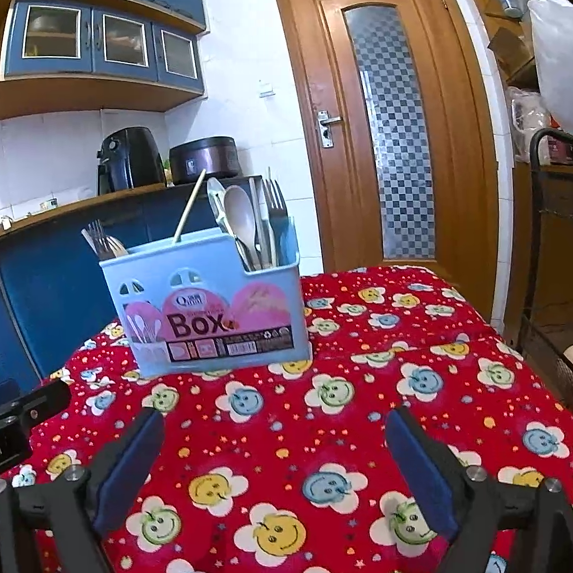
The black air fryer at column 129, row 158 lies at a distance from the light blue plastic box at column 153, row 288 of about 0.936 m.
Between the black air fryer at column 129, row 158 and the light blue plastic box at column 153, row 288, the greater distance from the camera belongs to the black air fryer.
